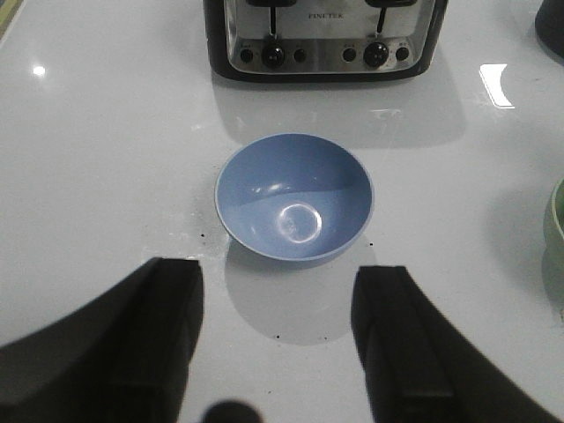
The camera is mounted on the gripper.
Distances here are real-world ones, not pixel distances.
From point <517, 234> to point <422, 240> it is 3.5 in.
From point <136, 19> to point <372, 150> it is 15.3 in.
From point <3, 162> to point <389, 296> it is 18.9 in.
From where the picture was taken, point <86, 278> is about 14.9 in away.
Point <517, 234> appears at a camera distance of 15.9 in.
In this image, the depth of point <422, 240> is roughly 15.8 in.
